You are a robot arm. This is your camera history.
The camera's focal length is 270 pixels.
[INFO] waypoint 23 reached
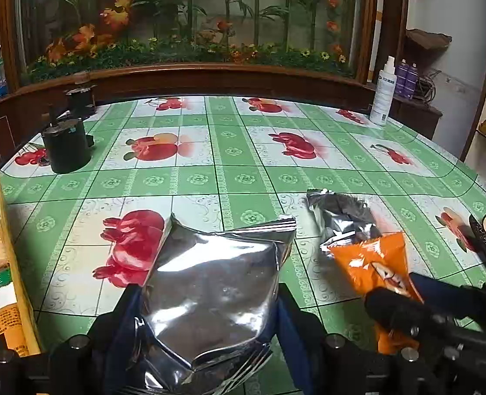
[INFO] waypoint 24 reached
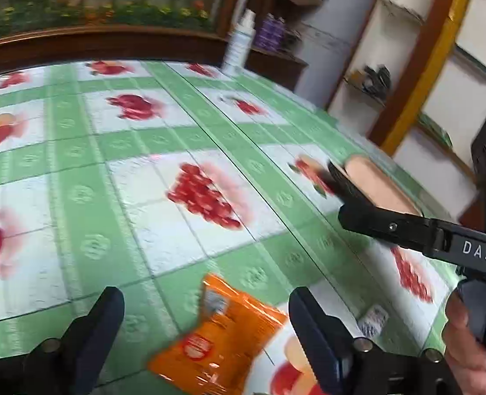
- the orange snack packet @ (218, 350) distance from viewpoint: 147 mm
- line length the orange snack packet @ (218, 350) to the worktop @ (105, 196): 158 mm
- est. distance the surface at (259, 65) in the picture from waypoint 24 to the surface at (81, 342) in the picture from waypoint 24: 1548 mm
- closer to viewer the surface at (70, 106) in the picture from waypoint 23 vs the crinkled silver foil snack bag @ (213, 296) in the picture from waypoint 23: The crinkled silver foil snack bag @ (213, 296) in the picture from waypoint 23
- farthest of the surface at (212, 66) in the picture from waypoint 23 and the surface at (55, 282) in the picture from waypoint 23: The surface at (212, 66) in the picture from waypoint 23
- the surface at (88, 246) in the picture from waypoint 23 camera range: 195 mm
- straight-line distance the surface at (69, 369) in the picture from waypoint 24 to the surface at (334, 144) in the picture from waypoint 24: 481 mm
